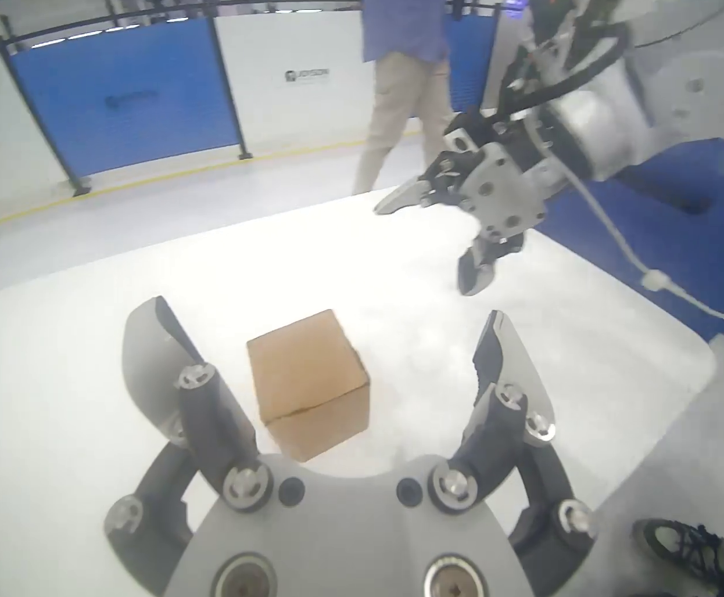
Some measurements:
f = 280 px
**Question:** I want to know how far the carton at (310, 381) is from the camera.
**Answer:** approx. 0.20 m

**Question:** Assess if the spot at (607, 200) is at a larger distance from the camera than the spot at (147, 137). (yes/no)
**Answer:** no

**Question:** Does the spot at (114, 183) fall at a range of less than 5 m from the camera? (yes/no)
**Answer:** yes

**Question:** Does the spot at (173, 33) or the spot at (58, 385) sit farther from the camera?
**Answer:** the spot at (173, 33)

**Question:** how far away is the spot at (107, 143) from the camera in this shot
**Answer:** approx. 2.16 m

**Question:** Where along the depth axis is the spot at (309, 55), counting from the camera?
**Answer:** approx. 2.34 m

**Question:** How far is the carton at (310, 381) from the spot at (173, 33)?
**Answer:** approx. 3.07 m

